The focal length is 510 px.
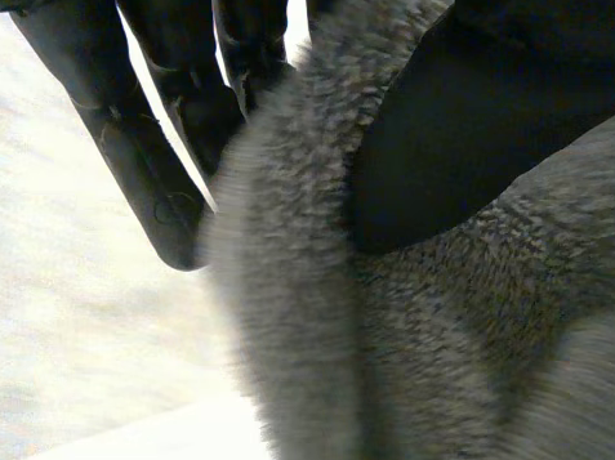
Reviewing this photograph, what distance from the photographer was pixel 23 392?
541 millimetres

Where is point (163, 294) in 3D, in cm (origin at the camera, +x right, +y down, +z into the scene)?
(-20.2, 9.1, 71.2)

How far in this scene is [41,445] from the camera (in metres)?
0.544

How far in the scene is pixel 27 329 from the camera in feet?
1.822

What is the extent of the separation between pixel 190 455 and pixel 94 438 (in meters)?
0.123

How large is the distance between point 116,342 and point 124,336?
0.013 m

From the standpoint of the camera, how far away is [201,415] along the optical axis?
2.313ft

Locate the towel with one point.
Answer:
[490,374]

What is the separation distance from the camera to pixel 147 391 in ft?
2.176

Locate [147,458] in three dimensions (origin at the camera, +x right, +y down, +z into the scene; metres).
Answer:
(-0.178, 0.255, 0.552)

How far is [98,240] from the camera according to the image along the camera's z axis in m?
0.645

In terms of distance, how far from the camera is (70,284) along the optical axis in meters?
0.605

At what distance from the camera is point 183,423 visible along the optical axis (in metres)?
0.672

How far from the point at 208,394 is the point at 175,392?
61 millimetres

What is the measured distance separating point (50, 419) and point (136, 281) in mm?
195
